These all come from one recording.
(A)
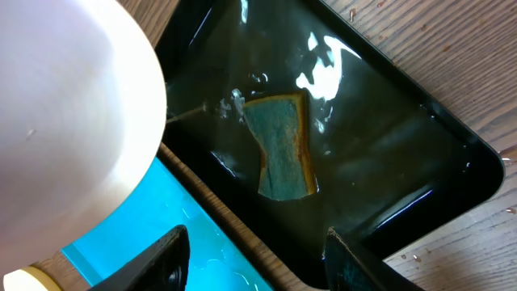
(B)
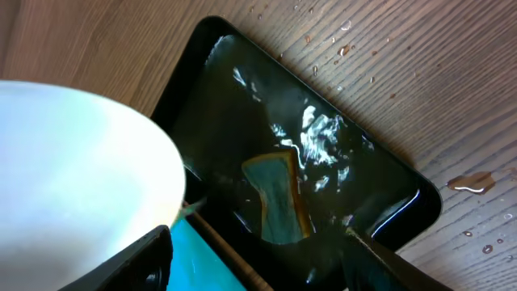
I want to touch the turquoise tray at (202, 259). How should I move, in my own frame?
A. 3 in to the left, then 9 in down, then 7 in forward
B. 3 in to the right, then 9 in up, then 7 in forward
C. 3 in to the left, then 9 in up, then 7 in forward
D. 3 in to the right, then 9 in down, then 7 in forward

A

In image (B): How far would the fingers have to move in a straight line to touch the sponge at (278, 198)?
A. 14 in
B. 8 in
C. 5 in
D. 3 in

B

